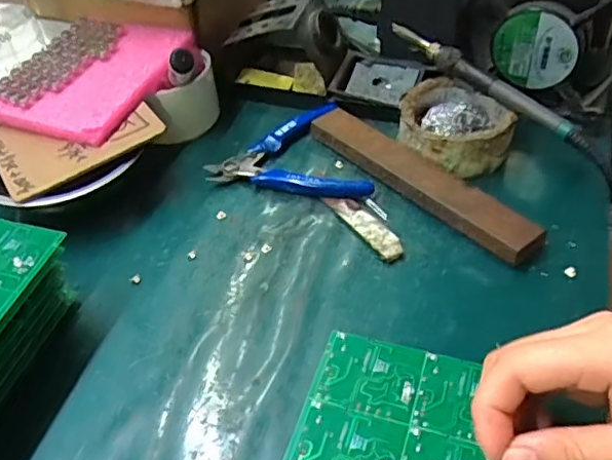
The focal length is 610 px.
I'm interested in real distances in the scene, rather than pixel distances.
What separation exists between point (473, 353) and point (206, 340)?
153mm

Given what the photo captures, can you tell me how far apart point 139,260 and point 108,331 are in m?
0.058

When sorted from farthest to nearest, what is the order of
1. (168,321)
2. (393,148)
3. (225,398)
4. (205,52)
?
(205,52)
(393,148)
(168,321)
(225,398)

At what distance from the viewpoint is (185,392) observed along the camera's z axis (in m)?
0.332

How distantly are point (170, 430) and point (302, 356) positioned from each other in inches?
3.21

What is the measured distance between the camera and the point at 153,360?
1.144 ft

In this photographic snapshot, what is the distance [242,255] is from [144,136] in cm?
11.5

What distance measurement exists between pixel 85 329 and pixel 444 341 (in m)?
0.213

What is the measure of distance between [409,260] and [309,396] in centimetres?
12.2

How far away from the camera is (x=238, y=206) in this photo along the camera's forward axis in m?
0.442

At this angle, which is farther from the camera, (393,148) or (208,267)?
(393,148)

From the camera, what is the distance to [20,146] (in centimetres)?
44.1

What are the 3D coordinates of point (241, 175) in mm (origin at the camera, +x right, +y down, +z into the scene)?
(-49, -41, 458)

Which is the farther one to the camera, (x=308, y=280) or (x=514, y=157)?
(x=514, y=157)

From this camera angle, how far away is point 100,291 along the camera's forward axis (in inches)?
15.18

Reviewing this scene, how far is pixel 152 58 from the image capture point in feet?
1.601

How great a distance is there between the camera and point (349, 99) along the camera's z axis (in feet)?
1.682

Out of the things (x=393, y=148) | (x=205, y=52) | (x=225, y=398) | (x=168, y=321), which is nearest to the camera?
(x=225, y=398)

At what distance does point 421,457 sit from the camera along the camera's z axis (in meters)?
0.287

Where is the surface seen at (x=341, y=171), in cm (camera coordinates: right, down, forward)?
(2.8, -4.5, 47.5)

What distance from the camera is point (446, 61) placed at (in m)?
0.478

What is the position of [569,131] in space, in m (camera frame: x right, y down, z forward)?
(0.176, -0.065, 0.409)

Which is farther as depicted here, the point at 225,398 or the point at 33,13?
the point at 33,13
